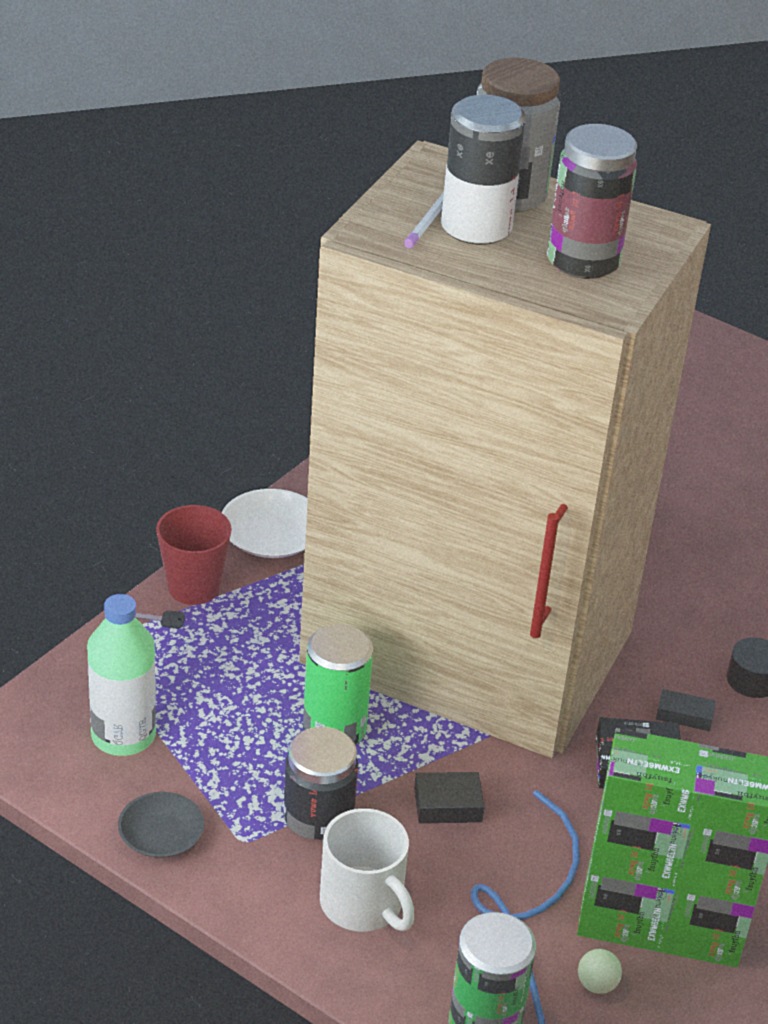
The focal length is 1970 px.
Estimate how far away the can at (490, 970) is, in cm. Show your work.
Physical size ≈ 6.4 cm
Opposite edges: (456, 965), (530, 976)
Apparent size = sqrt((530 - 456)^2 + (976 - 965)^2) = 75 px
Depth = focal length * physical size / apparent size = 1970 * 6.4 / 75 = 168.1 cm
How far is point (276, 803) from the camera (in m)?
1.959
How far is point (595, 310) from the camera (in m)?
1.733
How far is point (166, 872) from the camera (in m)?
1.883
